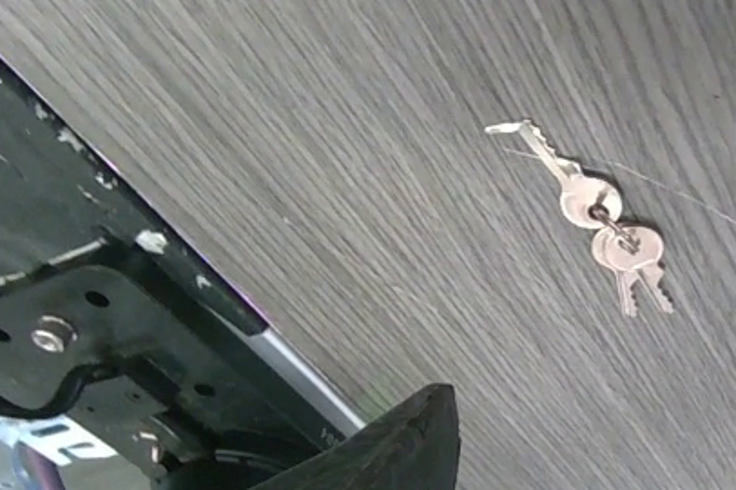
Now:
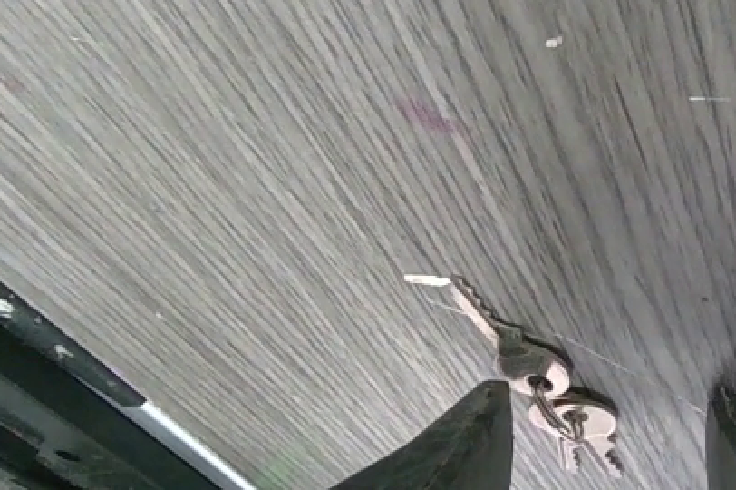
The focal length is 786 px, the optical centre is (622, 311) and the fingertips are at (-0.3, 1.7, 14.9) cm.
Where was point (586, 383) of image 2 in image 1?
[634, 210]
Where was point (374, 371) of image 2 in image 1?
[462, 240]
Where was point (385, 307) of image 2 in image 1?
[470, 166]
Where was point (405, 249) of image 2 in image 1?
[485, 100]
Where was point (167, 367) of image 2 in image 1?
[289, 279]
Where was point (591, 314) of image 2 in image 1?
[632, 134]
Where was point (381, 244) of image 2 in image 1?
[466, 99]
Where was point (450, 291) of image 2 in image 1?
[521, 135]
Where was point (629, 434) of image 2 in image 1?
[675, 261]
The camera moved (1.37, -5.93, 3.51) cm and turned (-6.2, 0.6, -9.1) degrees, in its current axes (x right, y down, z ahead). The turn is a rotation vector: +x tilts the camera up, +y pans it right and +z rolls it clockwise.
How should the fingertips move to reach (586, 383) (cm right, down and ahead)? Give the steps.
Match in image 1: (634, 210)
Lens distortion: small
Without the rotation = (634, 210) rotated by (6.2, -0.6, 9.1) degrees = (649, 125)
Disparity in y = 125 − 383 = -258 px
Pixels from centre = 125 − 311 = -186 px
Depth = (focal length × move down − pixels from centre × move ahead) / disparity = (786 × (-5.93) − (-186) × 3.51) / (-258) = (-4660.98 − (-652.86)) / (-258) = -4008.12 / (-258) = 15.5 cm
Right of the camera = (x − centre x) × depth / focal length = (586 − 622) × 15.5 / 786 = -0.7 cm
Down from the camera = (y − centre y) × depth / focal length = (383 − 311) × 15.5 / 786 = 1.4 cm
Offset = (right, down, depth) − fingertips = (-0.7, 1.4, 15.5) − (-0.3, 1.7, 14.9) = (-0.4, -0.3, 0.6) cm
Would the fingertips close on that exact spot? maybe
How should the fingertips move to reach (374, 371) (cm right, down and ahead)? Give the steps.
Match in image 1: (462, 240)
Lens distortion: small
Without the rotation = (462, 240) rotated by (6.2, -0.6, 9.1) degrees = (471, 127)
Disparity in y = 127 − 371 = -244 px
Pixels from centre = 127 − 311 = -184 px
Depth = (focal length × move down − pixels from centre × move ahead) / disparity = (786 × (-5.93) − (-184) × 3.51) / (-244) = (-4660.98 − (-645.84)) / (-244) = -4015.14 / (-244) = 16.5 cm
Right of the camera = (x − centre x) × depth / focal length = (374 − 622) × 16.5 / 786 = -5.2 cm
Down from the camera = (y − centre y) × depth / focal length = (371 − 311) × 16.5 / 786 = 1.3 cm
Offset = (right, down, depth) − fingertips = (-5.2, 1.3, 16.5) − (-0.3, 1.7, 14.9) = (-4.9, -0.4, 1.6) cm
Would the fingertips close on that exact spot? maybe
